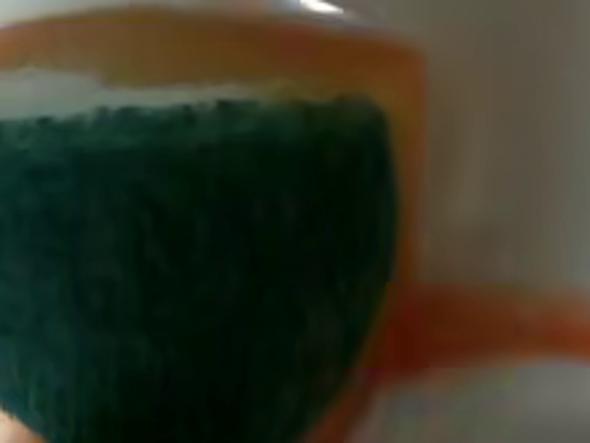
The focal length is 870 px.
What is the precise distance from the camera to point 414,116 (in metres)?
0.085

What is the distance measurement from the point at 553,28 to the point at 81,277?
0.157ft

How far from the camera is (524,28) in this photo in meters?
0.082

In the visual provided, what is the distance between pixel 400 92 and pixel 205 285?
2.8cm

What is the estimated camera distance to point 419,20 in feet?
0.272

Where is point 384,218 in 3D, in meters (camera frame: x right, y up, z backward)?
(0.008, 0.000, -0.082)

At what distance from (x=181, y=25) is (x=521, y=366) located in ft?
0.159

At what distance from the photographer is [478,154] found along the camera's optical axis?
0.087 m

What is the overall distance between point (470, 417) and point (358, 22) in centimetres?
4.3

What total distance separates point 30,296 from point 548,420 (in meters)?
0.055

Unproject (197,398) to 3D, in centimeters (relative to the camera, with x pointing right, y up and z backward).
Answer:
(-0.8, -1.4, -7.2)

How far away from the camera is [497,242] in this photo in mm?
89

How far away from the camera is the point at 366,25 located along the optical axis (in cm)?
8.3

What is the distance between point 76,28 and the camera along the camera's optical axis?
0.087 metres

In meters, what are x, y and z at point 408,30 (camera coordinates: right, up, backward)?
(0.010, 0.018, -0.083)

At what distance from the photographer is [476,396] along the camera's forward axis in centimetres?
9.5

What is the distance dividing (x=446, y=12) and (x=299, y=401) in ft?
0.124

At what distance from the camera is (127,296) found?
0.227 ft
